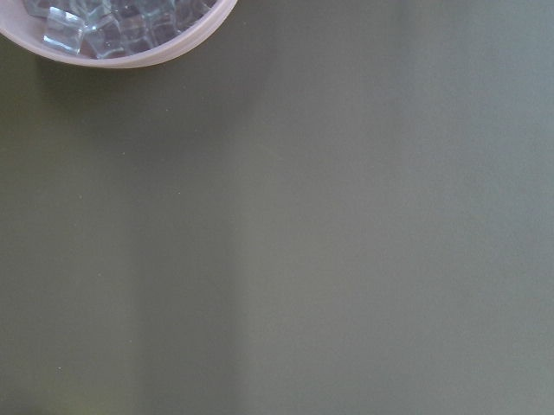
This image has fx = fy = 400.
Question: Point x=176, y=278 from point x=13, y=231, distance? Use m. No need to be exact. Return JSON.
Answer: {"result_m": 0.15}

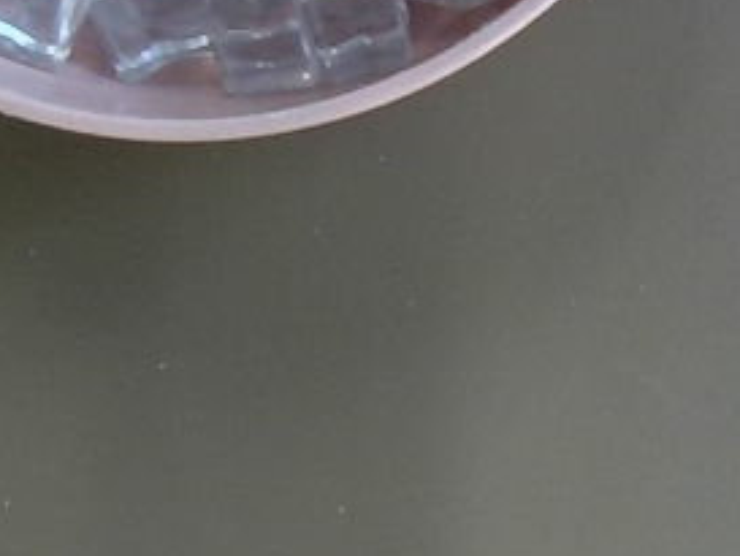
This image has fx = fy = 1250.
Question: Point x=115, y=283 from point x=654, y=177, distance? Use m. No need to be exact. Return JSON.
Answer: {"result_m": 0.14}

